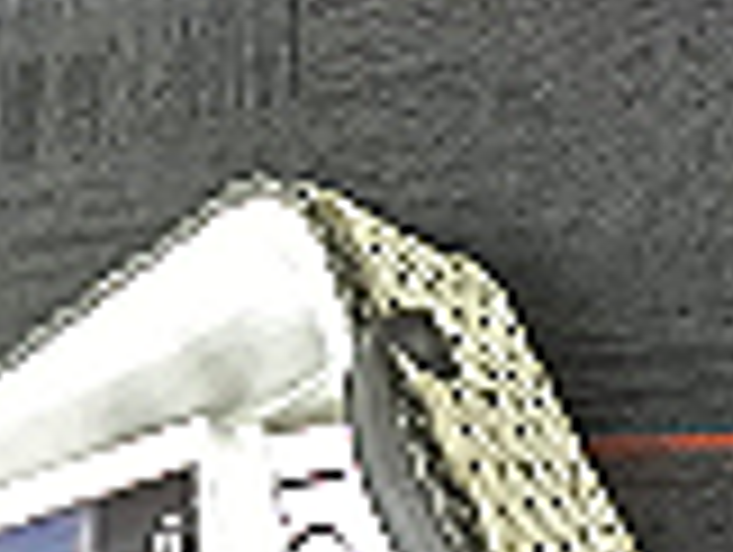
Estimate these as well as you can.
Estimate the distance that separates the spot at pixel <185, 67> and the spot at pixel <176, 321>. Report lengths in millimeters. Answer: The distance is about 299 mm.
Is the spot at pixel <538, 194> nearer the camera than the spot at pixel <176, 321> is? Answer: nope
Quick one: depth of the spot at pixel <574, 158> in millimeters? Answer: Roughly 426 mm.
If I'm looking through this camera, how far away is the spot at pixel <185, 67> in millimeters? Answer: About 593 mm.
